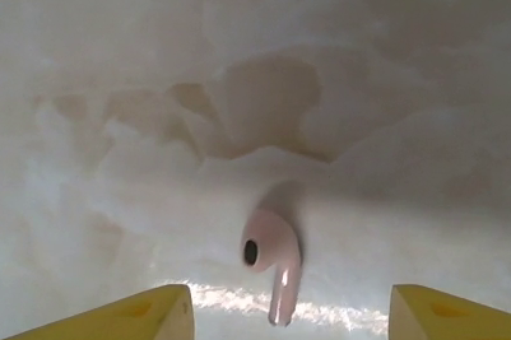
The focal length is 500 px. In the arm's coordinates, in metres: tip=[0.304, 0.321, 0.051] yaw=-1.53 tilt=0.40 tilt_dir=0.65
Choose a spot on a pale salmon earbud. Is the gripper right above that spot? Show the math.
Pale salmon earbud: pixel (269, 245)
Going straight down, the gripper lands at: (325, 236)
Error right in the image ≈ -0.012 m
Error up in the image ≈ 0.001 m
Image right, in the arm's axes = (cos(yaw), sin(yaw)) = (cos(-1.53), sin(-1.53)) = (0.041, -0.999)
Image up, in the arm's axes = (-sin(yaw), cos(yaw)) = (0.999, 0.041)
Move = error right × image right + error up × image up = -0.012 × (0.041, -0.999) + 0.001 × (0.999, 0.041) = (0.001, 0.012) m
Goal = tip + move = (0.304, 0.321) + (0.001, 0.012) = (0.305, 0.333) m
Distance to move = √(0.001² + 0.012²) = 0.012 m
Lined up (within 0.02 m)? 0.012 < 0.02, so yes
